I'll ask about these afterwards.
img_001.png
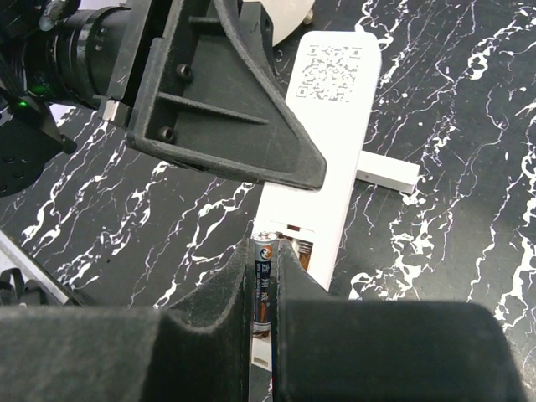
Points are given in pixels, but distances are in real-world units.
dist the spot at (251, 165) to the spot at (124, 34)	8.4 cm
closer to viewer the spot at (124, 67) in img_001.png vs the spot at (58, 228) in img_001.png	the spot at (124, 67) in img_001.png
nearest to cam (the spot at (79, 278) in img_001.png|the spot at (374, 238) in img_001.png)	the spot at (374, 238) in img_001.png
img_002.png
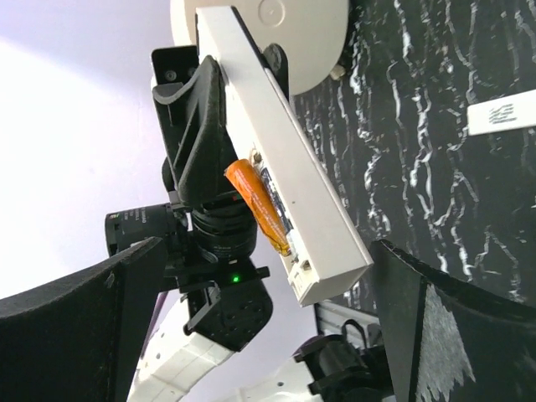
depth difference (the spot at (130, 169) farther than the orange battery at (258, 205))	57.8 cm
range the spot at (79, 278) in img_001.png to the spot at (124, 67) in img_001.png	41.4 cm
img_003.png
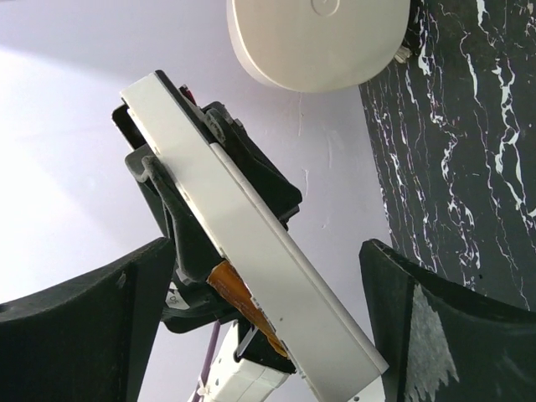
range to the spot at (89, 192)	72.9 cm
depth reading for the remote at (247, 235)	12.4 cm
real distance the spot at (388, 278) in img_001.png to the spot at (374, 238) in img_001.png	4.6 cm
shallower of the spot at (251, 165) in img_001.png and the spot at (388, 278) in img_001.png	the spot at (251, 165) in img_001.png
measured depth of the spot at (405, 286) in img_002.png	10.5 cm
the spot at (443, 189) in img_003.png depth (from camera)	49.1 cm
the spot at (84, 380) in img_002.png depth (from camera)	9.1 cm
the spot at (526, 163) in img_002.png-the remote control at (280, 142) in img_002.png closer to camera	the remote control at (280, 142) in img_002.png
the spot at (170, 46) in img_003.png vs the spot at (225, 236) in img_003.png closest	the spot at (225, 236) in img_003.png
